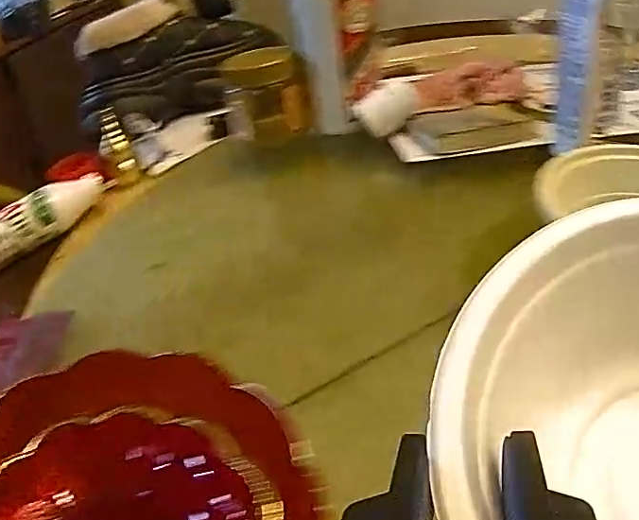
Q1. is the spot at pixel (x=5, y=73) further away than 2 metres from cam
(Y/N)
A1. N

